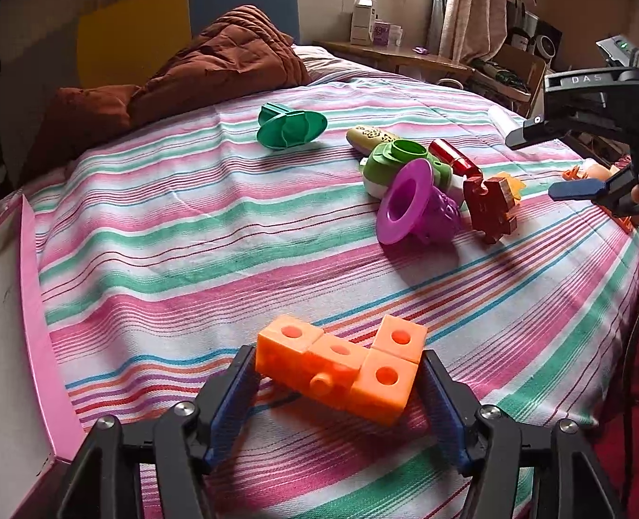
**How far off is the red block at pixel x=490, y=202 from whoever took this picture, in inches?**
Around 6.6 inches.

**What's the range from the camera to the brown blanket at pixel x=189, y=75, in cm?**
The depth is 32.7 centimetres.

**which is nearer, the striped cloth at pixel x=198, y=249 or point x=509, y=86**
The striped cloth at pixel x=198, y=249 is closer.

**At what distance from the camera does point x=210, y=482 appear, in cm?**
About 7.8 centimetres from the camera.

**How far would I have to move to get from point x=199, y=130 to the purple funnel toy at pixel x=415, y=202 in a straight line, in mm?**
My estimate is 282 millimetres.

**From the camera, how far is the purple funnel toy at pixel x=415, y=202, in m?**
Roughly 0.150 metres from the viewpoint.

